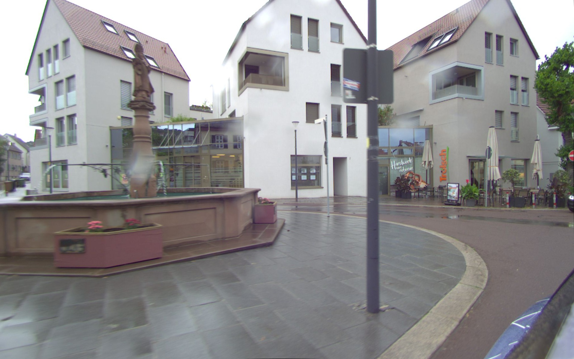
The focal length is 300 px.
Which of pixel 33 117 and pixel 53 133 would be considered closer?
pixel 53 133

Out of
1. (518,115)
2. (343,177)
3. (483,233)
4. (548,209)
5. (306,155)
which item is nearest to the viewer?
(483,233)

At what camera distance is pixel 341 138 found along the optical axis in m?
22.0

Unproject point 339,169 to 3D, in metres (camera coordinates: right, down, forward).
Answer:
(4.42, -0.52, 23.38)

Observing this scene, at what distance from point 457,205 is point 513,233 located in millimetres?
8301

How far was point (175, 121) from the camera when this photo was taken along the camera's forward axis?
23.1 m

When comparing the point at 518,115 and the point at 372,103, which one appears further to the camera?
the point at 518,115

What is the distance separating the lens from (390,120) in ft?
78.8

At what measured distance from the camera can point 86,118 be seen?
22282 mm

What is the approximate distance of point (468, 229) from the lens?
27.4 feet

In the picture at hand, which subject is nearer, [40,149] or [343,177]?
[343,177]

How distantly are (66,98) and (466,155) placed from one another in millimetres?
31370

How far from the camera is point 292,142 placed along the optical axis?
807 inches

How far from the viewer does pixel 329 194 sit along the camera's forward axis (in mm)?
21591

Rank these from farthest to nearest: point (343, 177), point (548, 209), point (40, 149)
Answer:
1. point (40, 149)
2. point (343, 177)
3. point (548, 209)

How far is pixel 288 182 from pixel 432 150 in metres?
12.2

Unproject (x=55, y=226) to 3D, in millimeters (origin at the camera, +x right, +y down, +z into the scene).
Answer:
(-3967, 850, 5180)

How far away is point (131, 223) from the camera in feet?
16.0

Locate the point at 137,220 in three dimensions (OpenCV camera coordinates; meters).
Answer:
(-2.45, 0.72, 4.99)

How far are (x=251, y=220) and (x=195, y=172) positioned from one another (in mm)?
14972

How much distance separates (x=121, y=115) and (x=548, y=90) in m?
31.8

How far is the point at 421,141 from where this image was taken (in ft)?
77.1

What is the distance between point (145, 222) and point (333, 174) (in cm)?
2004
